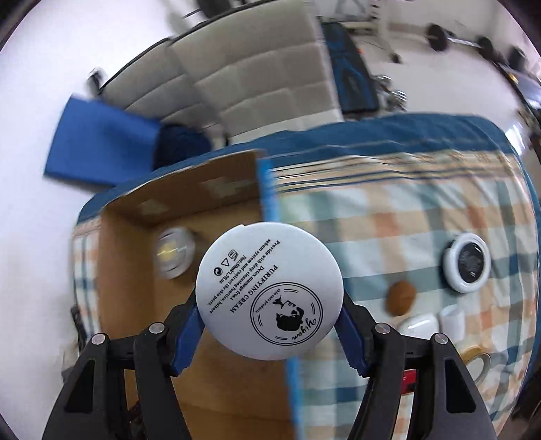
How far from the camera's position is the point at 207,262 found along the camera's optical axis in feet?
0.300

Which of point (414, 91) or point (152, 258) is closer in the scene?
point (152, 258)

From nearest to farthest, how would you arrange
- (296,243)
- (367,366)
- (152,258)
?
1. (367,366)
2. (296,243)
3. (152,258)

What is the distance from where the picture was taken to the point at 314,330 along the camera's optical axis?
85 mm

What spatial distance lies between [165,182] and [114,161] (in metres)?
0.598

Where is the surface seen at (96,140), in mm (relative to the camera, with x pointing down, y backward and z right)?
(-286, -530, -603)

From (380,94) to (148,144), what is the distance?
3.988ft

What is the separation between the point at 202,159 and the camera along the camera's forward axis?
331mm

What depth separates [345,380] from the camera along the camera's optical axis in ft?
0.649

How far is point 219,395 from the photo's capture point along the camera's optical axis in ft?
0.762

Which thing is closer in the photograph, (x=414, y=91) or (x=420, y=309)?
(x=420, y=309)

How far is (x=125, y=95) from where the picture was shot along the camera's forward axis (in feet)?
1.939

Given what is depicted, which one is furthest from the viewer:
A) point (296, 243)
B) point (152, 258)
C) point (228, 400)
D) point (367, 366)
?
point (152, 258)

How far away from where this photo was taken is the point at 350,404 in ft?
0.606

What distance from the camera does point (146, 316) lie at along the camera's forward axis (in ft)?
0.943

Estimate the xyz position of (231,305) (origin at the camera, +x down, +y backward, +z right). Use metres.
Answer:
(0.037, -0.088, -0.017)

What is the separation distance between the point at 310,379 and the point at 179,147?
2.638ft

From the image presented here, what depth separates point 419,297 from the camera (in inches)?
7.79

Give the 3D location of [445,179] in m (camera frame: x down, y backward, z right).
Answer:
(-0.054, -0.207, 0.225)

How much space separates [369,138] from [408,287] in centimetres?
19.2

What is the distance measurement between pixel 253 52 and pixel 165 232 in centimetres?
51.7

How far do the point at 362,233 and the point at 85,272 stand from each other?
62.2 cm

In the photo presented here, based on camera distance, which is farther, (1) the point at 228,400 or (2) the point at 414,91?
(2) the point at 414,91
